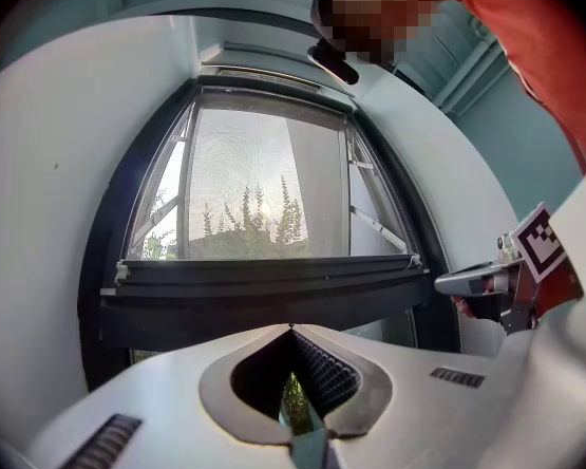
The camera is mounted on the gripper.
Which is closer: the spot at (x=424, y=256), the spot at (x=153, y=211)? the spot at (x=153, y=211)
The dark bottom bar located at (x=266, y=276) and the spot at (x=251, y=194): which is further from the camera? the spot at (x=251, y=194)
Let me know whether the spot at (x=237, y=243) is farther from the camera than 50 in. nope
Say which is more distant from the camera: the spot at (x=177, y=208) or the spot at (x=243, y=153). the spot at (x=243, y=153)
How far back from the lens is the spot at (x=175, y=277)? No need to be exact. around 8 in
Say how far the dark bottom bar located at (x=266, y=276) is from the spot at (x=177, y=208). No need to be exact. around 18 in
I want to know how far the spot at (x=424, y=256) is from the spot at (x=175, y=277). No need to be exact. around 23 in
